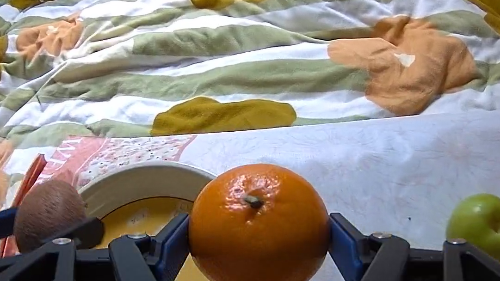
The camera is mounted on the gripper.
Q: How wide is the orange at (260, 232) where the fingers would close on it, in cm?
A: 5.3 cm
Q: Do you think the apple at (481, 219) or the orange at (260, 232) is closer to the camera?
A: the orange
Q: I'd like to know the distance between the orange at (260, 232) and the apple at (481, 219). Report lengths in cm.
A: 15.8 cm
